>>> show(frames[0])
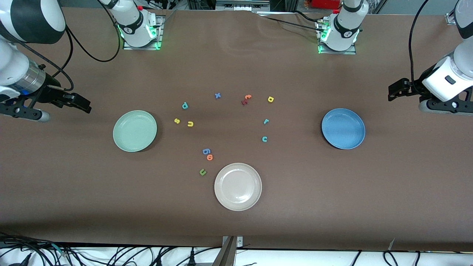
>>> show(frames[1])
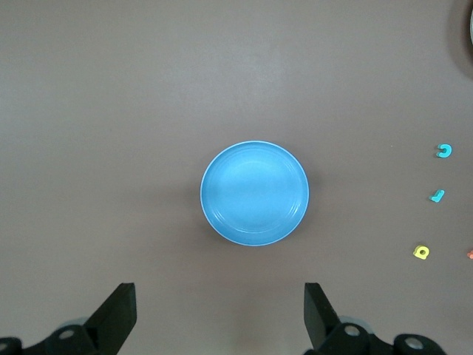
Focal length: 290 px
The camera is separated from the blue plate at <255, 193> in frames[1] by 537 millimetres.
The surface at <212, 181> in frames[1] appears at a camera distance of 528 millimetres.
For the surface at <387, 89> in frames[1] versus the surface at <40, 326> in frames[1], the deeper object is the surface at <40, 326> in frames[1].
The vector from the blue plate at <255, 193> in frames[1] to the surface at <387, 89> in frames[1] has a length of 299 millimetres.
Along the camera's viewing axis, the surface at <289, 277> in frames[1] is 580 millimetres out.
